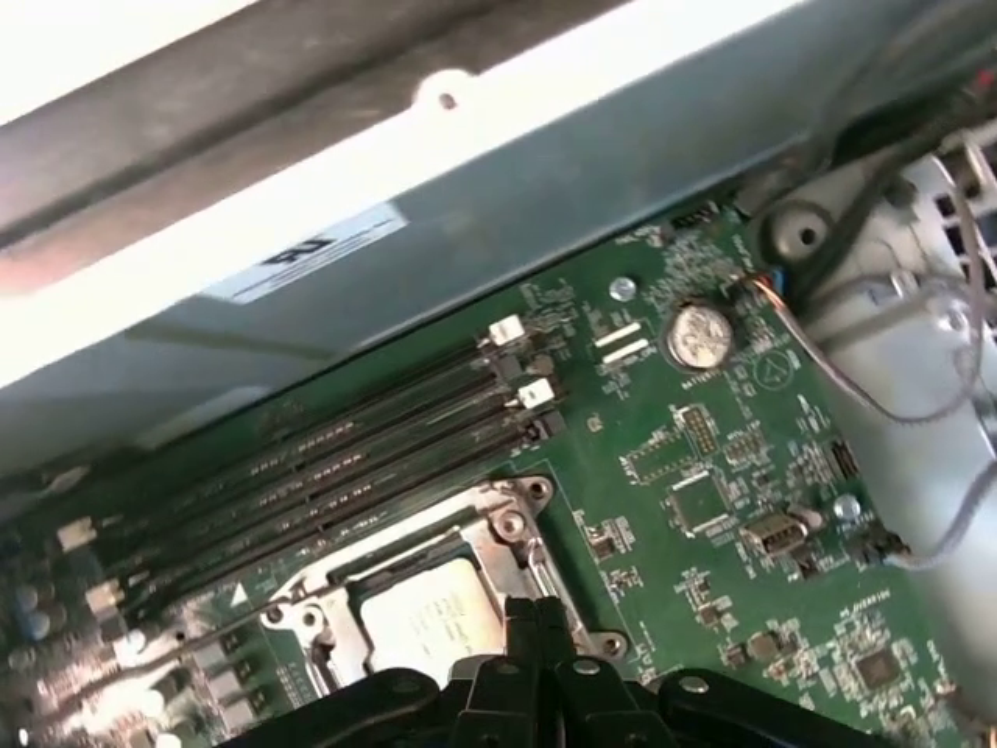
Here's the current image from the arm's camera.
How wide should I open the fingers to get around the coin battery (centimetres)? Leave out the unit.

2.2

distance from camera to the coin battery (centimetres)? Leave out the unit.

19.3

